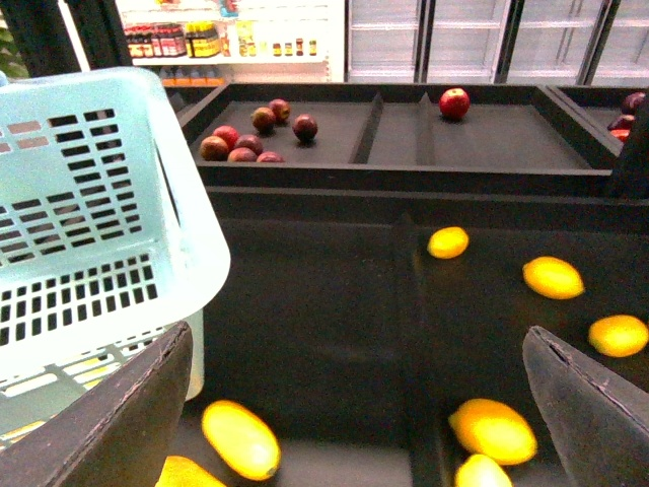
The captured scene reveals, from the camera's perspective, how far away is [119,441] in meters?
0.07

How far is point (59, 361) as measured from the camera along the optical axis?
0.18m

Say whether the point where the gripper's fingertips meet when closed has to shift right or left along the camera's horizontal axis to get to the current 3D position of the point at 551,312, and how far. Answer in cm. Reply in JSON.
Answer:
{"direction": "right", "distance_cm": 35.5}

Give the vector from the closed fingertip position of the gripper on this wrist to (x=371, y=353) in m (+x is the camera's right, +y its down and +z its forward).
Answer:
(0.062, 0.136, 0.508)

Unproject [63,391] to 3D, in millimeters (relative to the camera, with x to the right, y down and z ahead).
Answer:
(-159, 87, 243)

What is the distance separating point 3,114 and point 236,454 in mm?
379

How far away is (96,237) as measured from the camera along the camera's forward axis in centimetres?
43.5

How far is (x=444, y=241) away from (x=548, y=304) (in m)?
0.20

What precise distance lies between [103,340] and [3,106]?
272 millimetres

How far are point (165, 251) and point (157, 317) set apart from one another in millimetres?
284

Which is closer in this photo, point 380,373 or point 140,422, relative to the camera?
point 140,422

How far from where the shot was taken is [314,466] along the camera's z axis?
458 mm

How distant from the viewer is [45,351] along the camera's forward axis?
179 millimetres

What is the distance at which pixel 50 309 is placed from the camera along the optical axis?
40.1 cm

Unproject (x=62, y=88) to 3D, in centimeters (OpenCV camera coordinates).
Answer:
(-22.6, -13.7, 34.4)

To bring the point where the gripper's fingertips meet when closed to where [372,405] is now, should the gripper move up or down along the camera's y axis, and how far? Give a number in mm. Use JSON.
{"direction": "down", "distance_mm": 184}

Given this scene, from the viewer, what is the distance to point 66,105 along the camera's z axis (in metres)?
0.35

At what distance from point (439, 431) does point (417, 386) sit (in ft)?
0.22

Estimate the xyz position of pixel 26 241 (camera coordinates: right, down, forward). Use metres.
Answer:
(-0.303, -0.007, 0.406)

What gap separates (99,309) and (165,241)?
0.10 meters

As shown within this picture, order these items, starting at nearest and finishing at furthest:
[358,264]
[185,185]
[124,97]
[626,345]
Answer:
[185,185] < [124,97] < [626,345] < [358,264]

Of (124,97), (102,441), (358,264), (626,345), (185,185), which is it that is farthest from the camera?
(358,264)

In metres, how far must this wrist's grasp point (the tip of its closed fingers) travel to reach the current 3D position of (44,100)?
0.38

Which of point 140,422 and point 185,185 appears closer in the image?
point 140,422

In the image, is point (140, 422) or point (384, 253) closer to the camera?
point (140, 422)

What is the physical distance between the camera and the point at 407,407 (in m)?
0.52

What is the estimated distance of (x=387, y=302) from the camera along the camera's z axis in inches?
27.52
